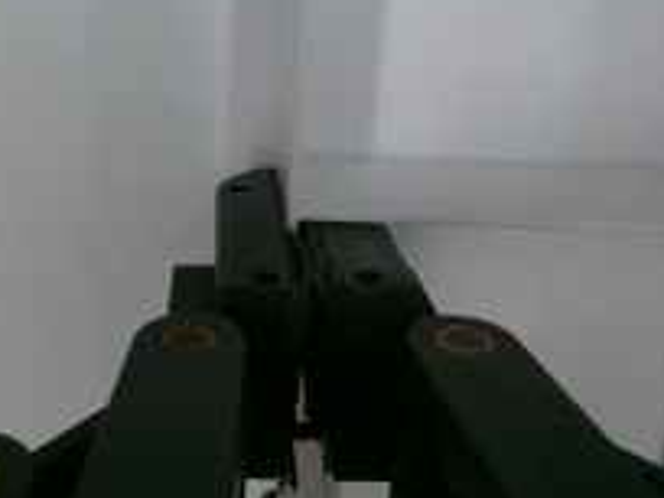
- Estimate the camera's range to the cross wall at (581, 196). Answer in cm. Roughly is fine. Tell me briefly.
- Depth: 12 cm.
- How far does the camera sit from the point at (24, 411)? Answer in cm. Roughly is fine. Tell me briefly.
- Close to 18 cm.
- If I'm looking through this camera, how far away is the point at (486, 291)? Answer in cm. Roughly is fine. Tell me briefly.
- 16 cm or so.
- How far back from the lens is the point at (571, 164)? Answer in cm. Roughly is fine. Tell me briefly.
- Around 15 cm.
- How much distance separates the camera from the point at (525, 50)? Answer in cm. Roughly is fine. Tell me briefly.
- Maybe 14 cm.
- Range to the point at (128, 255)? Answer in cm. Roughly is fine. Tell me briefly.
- About 16 cm.
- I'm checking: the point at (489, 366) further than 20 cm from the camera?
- no
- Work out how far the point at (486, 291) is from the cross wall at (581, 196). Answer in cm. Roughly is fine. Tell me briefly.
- I'd say 4 cm.
